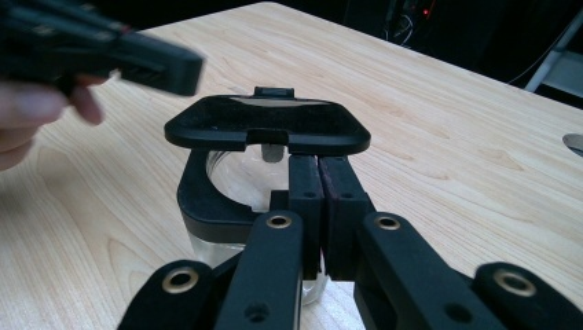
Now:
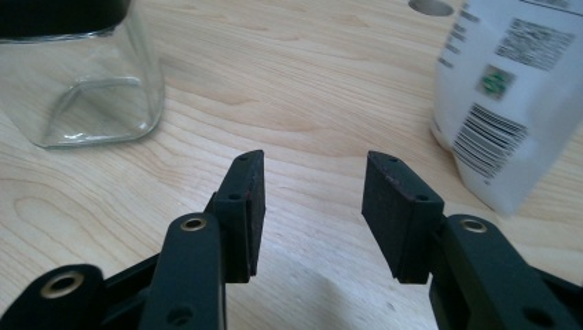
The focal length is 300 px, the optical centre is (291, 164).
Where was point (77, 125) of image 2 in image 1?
hidden
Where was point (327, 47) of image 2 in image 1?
[482, 195]
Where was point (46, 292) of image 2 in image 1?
on the gripper
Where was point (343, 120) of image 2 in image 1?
hidden
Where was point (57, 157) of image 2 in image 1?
hidden
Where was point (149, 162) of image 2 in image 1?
out of view
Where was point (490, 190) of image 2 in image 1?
out of view
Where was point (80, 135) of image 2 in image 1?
hidden
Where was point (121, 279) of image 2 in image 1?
on the gripper
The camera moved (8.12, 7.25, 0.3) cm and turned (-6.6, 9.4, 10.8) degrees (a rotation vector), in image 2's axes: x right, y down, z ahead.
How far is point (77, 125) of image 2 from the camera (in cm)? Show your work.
Same point in image 1: hidden, so can't triangulate
Depth ≈ 18.2 cm
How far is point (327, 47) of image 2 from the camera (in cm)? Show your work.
Same point in image 1: (482, 195)
Lens distortion: small
Without the rotation = (482, 195) rotated by (6.6, -9.4, -10.8) degrees = (418, 130)
Disparity in x = 418 − 327 = 91 px
Pixels from centre = 418 − 291 = 127 px
Depth = (focal length × move right − pixels from centre × move ahead) ÷ disparity = (300 × 8.12 − 127 × 0.3) ÷ 91 = (2436 − 38.1) ÷ 91 = 2397.9 ÷ 91 = 26.4 cm
